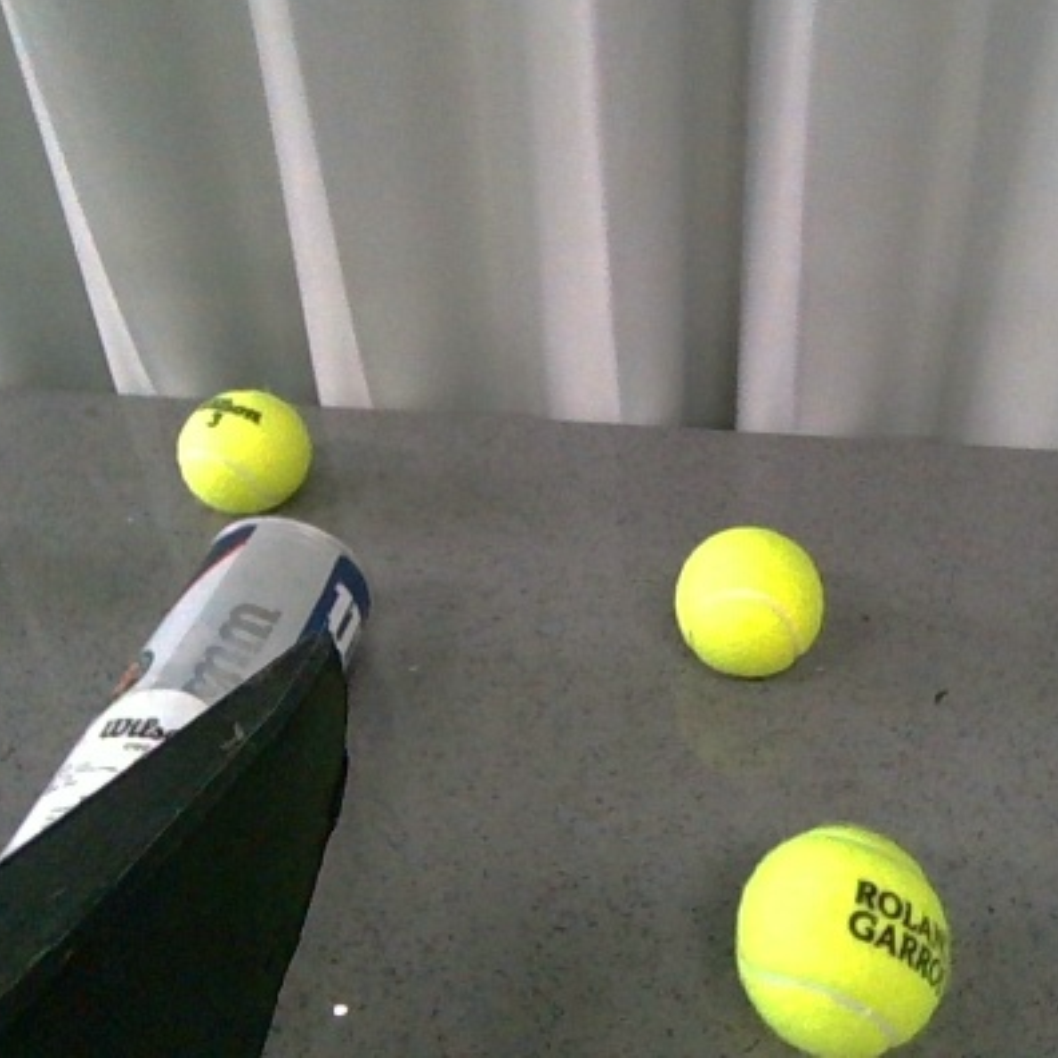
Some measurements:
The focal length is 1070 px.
At what distance from the camera does the tennis ball @ column 840, row 917 appear?
a: 31 centimeters
b: 22 centimeters
c: 15 centimeters

a: 31 centimeters

From where this photo was taken, how far away is the can?
a: 176 centimeters
b: 44 centimeters
c: 88 centimeters

b: 44 centimeters

Quick check: width of the yellow ball @ column 752, row 602?
a: 7 centimeters
b: 13 centimeters

a: 7 centimeters

